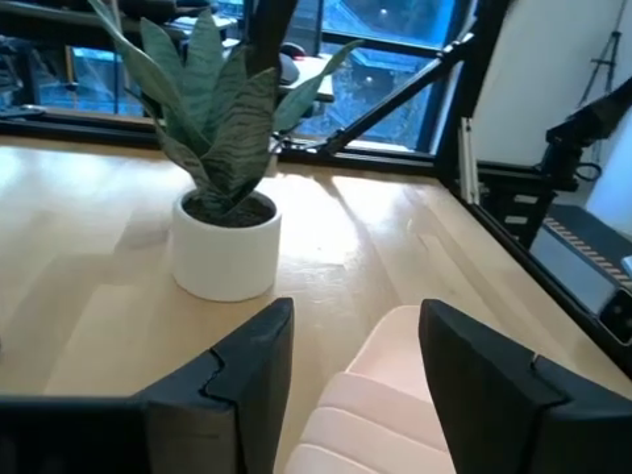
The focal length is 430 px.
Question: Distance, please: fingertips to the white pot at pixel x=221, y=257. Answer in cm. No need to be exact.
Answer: 27

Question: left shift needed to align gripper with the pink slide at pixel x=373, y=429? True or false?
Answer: false

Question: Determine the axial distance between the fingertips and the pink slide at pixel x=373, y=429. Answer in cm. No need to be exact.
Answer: 12

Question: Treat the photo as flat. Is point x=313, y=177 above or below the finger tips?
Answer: above

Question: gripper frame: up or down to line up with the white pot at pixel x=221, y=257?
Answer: down

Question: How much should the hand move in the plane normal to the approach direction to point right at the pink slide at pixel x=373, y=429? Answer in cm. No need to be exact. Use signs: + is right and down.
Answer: (3, 15)

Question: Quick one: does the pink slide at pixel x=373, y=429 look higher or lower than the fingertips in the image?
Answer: lower

